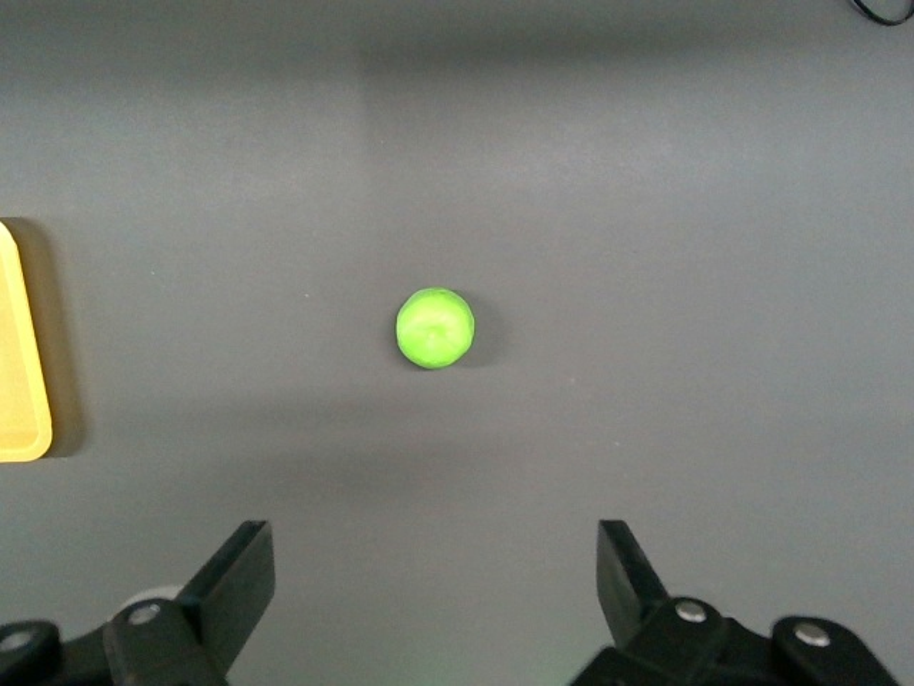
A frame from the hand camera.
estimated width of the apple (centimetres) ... 7.5
